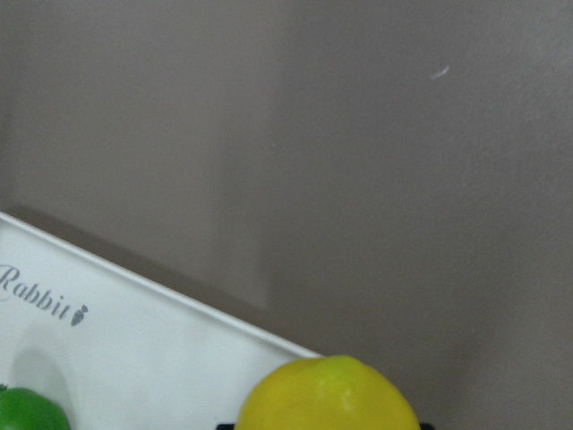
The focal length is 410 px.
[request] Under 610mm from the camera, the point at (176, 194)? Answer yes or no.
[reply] Yes
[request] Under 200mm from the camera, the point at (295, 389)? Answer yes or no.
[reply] Yes
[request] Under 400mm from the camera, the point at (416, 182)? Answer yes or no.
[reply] Yes
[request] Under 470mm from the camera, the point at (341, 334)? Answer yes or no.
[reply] Yes
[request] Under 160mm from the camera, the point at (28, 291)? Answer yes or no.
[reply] No
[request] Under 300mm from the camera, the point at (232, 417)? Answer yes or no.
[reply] Yes
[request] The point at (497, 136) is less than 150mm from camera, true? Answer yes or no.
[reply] No
